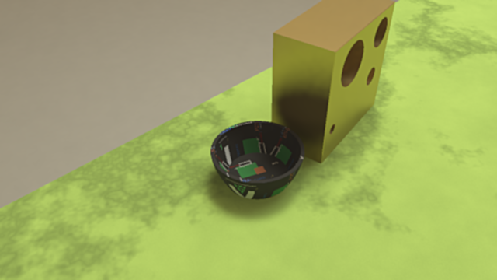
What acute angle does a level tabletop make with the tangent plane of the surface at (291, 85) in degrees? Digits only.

90

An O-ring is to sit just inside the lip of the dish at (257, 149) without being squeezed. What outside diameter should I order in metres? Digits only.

0.07

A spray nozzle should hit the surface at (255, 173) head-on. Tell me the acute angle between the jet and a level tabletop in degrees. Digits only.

90

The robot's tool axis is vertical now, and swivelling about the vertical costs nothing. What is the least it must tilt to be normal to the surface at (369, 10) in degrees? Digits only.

0

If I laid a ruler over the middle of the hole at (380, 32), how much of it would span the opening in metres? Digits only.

0.03

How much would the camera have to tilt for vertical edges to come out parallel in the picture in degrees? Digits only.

40

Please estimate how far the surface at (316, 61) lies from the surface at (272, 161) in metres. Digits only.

0.10

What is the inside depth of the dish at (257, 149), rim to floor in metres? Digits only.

0.03

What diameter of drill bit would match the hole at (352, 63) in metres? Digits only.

0.04

